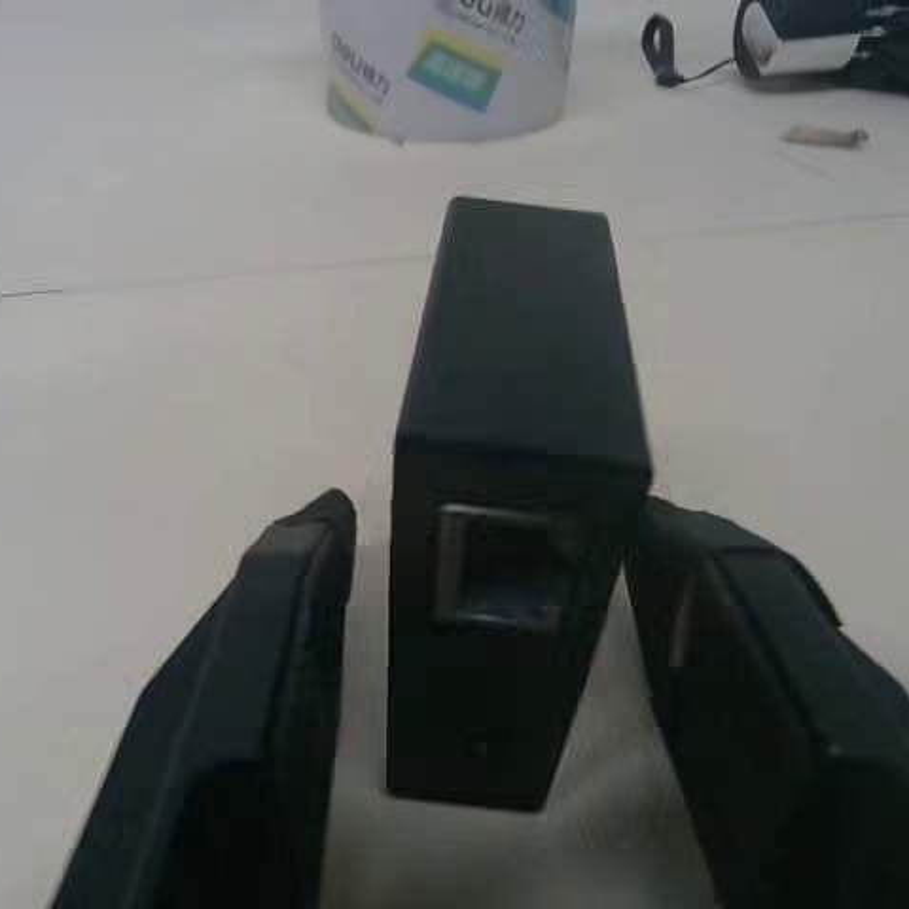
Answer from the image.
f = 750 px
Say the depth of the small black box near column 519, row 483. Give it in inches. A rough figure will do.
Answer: 3 inches
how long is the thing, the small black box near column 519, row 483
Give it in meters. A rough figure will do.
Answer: 0.09 meters
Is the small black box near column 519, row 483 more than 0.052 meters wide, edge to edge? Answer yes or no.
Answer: No
